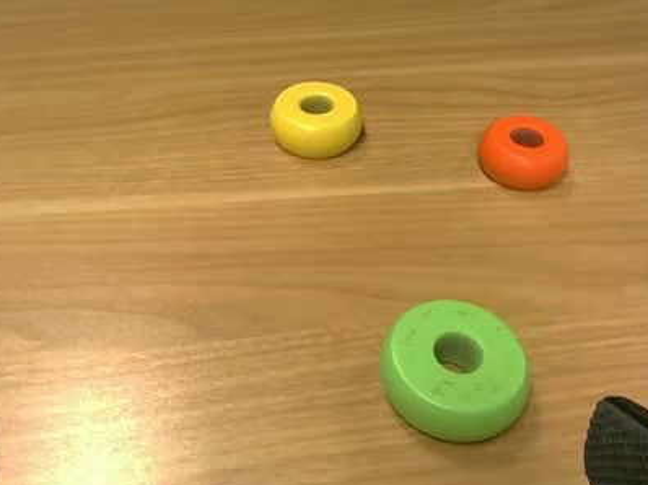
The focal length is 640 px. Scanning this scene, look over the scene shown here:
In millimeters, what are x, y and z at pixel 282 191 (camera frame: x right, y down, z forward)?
(-21, -25, 314)

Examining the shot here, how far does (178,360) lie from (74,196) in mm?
113

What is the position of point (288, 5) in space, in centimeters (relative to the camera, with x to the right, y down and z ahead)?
(-2.5, -17.1, 45.3)

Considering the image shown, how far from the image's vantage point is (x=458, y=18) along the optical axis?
447 millimetres

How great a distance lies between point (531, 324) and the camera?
0.869 ft

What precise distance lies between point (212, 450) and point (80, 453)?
4.5 cm

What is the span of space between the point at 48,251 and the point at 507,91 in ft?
0.894

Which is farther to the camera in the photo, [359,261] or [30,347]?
[359,261]

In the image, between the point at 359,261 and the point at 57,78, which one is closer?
the point at 359,261

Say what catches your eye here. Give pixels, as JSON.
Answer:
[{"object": "light green ring", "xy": [455, 371]}]

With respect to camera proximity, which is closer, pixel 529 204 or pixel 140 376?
pixel 140 376

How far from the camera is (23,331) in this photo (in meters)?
0.249

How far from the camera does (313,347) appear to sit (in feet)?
0.826

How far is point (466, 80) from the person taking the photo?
0.391 m

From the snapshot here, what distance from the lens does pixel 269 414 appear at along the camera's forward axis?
23.1 cm

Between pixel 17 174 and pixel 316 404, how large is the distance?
0.196 meters

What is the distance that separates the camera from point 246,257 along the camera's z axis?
283 mm

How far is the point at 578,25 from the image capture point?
44.7cm
